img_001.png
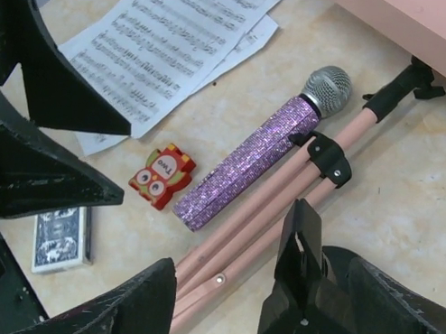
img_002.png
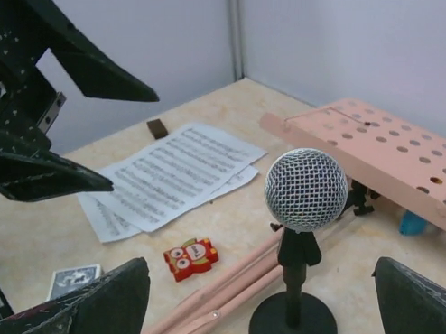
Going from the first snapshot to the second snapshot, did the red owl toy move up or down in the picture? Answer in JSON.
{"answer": "down"}
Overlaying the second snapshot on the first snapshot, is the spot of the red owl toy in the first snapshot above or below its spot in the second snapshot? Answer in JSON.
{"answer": "above"}
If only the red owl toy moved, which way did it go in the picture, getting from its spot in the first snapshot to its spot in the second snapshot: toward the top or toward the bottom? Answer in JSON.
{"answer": "toward the bottom"}
